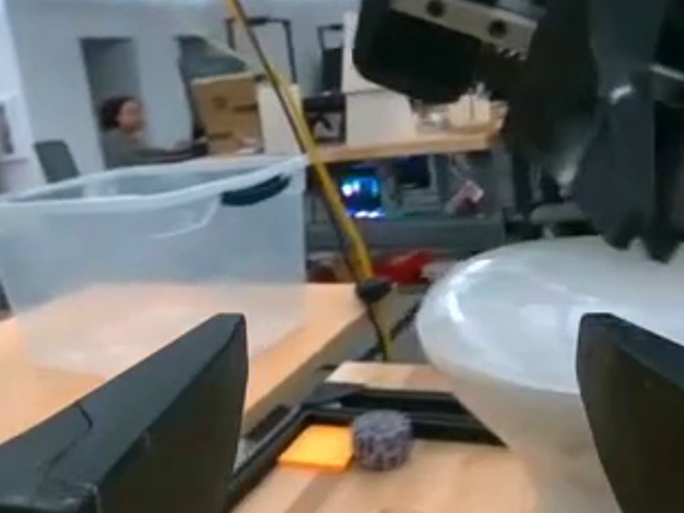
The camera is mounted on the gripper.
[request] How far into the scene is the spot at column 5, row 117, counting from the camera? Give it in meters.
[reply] Close to 5.691 meters.
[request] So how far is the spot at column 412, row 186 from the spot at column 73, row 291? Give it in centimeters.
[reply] 249.0 centimeters
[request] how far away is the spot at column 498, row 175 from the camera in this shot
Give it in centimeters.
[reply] Roughly 279.6 centimeters from the viewpoint.
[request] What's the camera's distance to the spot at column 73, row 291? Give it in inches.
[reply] It's 41.5 inches away.
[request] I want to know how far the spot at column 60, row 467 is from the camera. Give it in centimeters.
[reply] Roughly 6.2 centimeters.
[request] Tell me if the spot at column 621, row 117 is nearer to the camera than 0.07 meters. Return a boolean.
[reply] False
